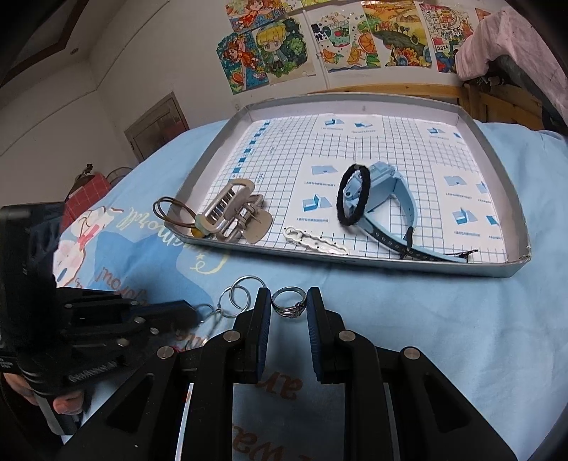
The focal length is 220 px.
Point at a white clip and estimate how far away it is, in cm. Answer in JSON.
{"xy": [294, 235], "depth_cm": 19.2}
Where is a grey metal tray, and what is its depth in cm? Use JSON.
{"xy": [196, 192], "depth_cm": 25.3}
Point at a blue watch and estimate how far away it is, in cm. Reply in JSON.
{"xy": [364, 188], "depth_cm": 14.2}
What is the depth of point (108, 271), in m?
0.201
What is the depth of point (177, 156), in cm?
34.6
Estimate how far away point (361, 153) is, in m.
0.227
